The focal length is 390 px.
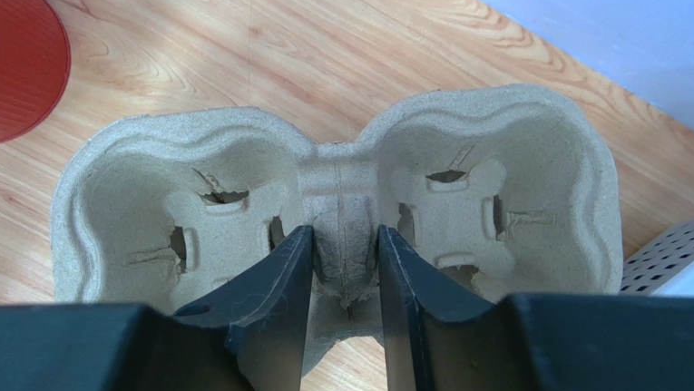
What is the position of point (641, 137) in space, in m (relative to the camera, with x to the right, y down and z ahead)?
(0.213, -0.042, 0.280)

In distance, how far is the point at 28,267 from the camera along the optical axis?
23.2 cm

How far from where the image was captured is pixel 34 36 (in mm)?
206

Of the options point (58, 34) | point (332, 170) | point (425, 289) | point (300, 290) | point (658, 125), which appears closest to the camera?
point (425, 289)

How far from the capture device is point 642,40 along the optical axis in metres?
0.232

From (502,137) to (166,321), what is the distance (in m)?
0.143

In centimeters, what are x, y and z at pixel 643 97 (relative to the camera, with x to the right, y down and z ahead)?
(21.3, -7.0, 27.8)

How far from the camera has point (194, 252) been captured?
0.174 meters

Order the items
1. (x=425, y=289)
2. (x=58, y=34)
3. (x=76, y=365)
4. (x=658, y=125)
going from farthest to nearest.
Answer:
(x=658, y=125) → (x=58, y=34) → (x=425, y=289) → (x=76, y=365)

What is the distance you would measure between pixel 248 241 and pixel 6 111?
15.8 centimetres

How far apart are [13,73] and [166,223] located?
120mm

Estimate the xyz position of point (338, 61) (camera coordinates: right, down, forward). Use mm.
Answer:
(-5, -88, 255)

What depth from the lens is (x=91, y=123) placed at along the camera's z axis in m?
0.237

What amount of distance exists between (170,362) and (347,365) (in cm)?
23.4

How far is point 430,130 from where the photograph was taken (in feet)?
0.475

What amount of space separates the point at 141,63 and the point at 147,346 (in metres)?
0.253

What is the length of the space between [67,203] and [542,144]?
0.588 feet

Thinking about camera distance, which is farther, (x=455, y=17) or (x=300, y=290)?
(x=455, y=17)

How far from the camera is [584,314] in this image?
33 mm

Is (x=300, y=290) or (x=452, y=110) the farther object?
(x=452, y=110)

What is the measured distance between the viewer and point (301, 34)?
0.252m

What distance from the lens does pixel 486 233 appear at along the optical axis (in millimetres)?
178
